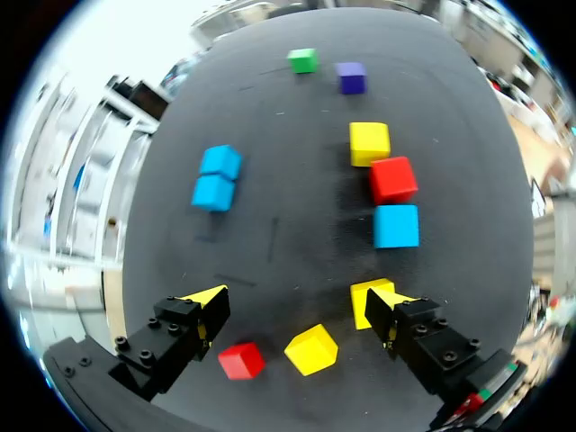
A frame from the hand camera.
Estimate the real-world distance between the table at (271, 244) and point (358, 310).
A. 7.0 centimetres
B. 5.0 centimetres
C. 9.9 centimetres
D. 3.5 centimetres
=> C. 9.9 centimetres
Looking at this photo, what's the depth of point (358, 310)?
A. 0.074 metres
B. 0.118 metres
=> B. 0.118 metres
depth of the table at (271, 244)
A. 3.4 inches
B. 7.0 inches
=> B. 7.0 inches
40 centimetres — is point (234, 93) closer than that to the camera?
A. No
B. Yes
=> B. Yes
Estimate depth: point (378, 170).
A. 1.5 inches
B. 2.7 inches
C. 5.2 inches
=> C. 5.2 inches
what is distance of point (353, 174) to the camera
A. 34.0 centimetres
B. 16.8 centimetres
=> B. 16.8 centimetres
